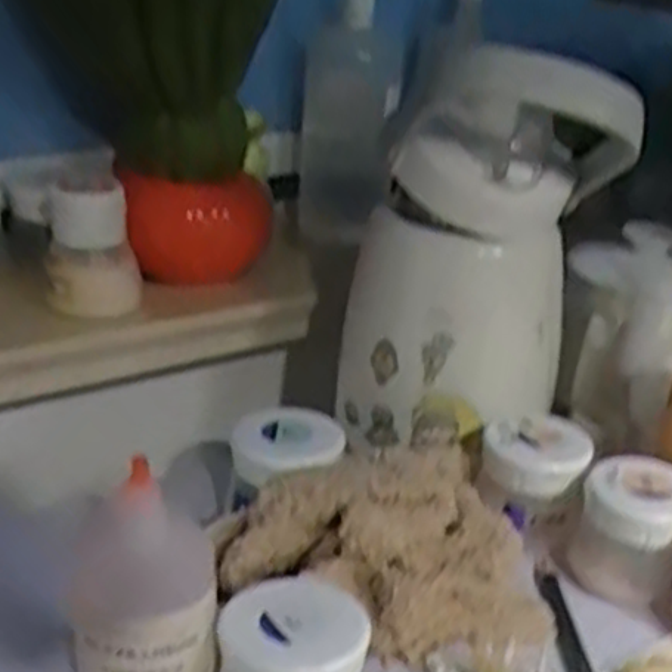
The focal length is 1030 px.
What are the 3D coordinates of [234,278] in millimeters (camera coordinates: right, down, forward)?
(-59, -31, 618)

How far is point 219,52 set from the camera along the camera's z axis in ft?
1.762

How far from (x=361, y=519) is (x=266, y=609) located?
0.070 meters

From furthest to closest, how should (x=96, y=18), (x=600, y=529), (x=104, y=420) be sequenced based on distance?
(x=104, y=420) > (x=96, y=18) > (x=600, y=529)

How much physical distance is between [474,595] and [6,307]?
29.2cm

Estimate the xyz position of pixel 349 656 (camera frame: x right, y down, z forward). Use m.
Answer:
(0.004, 0.106, 0.329)

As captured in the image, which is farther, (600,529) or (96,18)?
(96,18)

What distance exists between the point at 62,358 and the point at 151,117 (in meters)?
0.137

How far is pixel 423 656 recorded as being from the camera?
39.3 cm

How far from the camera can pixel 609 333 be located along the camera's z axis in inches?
21.55

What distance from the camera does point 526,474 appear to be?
1.527ft

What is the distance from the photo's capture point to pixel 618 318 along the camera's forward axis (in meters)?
0.552

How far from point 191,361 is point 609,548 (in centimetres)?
27.0

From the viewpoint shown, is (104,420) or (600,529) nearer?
(600,529)

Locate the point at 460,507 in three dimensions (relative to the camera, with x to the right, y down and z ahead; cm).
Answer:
(5.3, 7.3, 42.8)

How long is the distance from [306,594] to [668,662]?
0.517 feet

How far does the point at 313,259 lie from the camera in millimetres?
740

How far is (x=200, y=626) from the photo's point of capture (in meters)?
0.334

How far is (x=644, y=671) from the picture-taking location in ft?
1.268

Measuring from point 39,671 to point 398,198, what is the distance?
27.7 cm

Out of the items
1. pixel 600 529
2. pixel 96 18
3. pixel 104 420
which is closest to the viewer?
pixel 600 529

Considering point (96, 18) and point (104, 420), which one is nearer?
point (96, 18)

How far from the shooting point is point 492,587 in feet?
1.313
